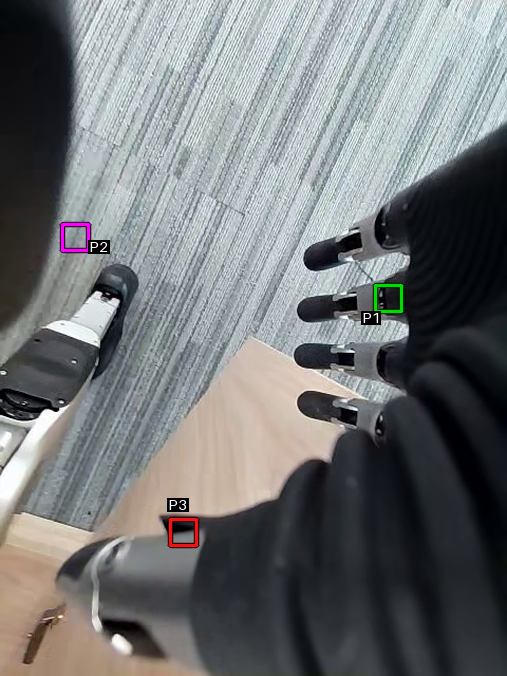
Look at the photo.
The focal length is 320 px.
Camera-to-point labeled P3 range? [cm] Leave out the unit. 6.9
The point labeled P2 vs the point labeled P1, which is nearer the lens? point labeled P1
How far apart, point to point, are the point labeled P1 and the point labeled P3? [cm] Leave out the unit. 10.5
